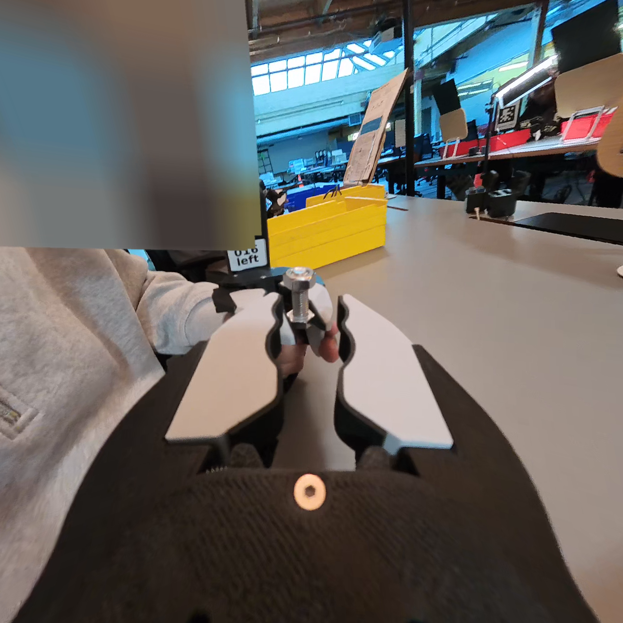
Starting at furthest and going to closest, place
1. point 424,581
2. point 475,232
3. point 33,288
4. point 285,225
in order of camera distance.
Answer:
1. point 285,225
2. point 475,232
3. point 33,288
4. point 424,581

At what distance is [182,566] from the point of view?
0.041m

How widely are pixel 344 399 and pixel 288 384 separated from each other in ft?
0.720

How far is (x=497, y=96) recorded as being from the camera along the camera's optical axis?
68.04 inches

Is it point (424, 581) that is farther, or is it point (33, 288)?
point (33, 288)

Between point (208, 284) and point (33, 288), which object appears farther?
point (208, 284)

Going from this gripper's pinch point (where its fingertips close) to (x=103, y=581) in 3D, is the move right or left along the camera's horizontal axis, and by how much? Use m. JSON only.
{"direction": "left", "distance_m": 0.031}

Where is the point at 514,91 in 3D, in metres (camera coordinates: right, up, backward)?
(1.316, 1.428, -1.697)

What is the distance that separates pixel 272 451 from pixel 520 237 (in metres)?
0.593

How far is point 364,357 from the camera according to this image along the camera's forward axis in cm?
8.9

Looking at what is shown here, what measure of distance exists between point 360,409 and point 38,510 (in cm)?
22.3

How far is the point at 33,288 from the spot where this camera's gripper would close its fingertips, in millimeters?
231

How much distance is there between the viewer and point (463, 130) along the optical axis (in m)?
2.316

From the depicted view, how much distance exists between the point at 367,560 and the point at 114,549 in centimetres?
4.1

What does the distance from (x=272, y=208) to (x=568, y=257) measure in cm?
91.0

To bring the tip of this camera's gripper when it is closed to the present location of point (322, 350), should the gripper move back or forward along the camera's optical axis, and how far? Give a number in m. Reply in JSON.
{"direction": "forward", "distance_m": 0.046}

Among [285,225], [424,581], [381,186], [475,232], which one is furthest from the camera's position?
[381,186]

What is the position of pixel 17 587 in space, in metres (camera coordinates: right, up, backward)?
(-0.146, -0.137, -0.130)

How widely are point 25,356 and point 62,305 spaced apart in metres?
0.070

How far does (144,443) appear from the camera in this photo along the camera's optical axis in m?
0.062

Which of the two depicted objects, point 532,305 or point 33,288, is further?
point 532,305

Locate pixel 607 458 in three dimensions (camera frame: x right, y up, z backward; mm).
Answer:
(195, -97, -172)

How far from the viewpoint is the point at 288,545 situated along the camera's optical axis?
0.143 ft

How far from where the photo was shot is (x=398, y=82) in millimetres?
1111

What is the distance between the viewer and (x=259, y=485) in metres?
0.051

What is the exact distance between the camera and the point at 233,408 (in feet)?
0.231

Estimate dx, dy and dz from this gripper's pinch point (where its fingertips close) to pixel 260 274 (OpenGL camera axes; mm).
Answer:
(-50, 29, -111)
